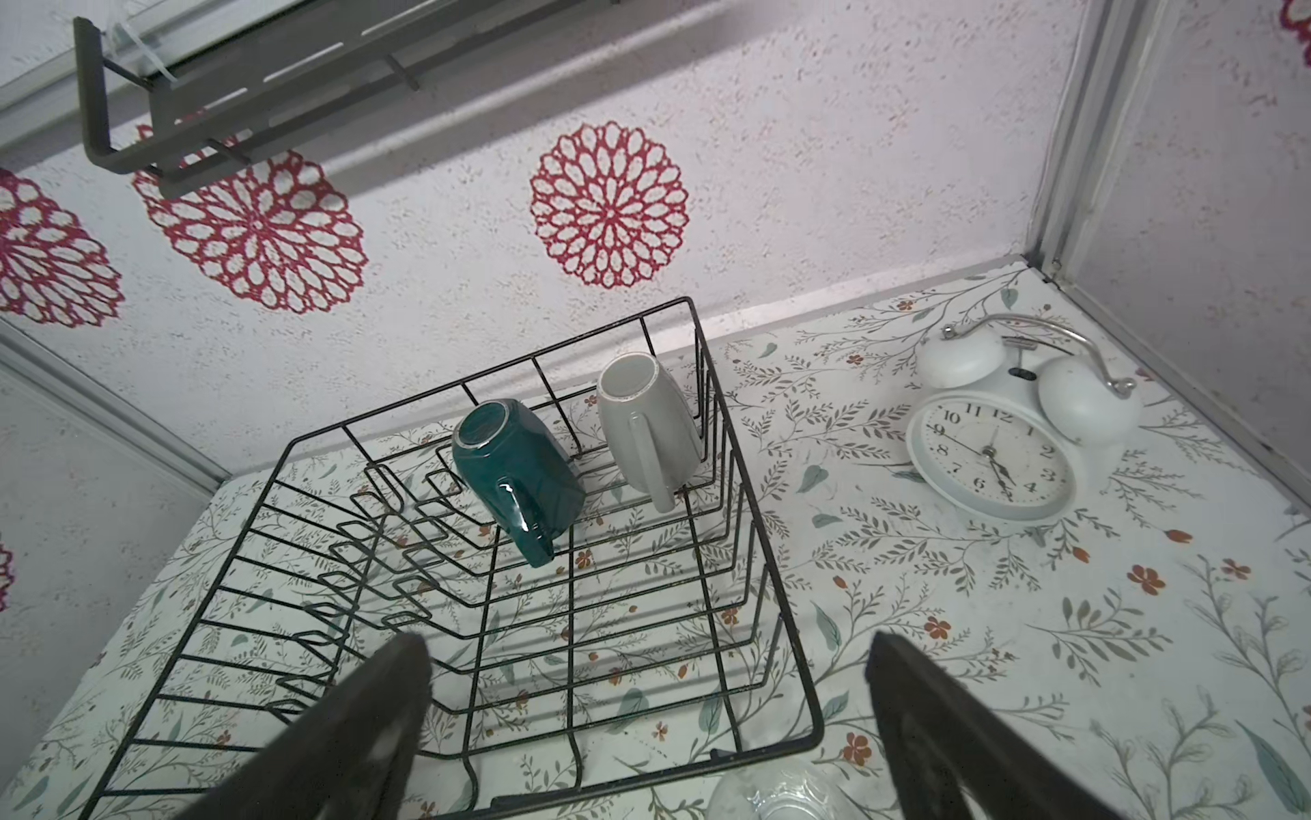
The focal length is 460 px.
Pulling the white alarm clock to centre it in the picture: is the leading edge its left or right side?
Left
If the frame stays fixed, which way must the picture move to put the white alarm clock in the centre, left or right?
Left
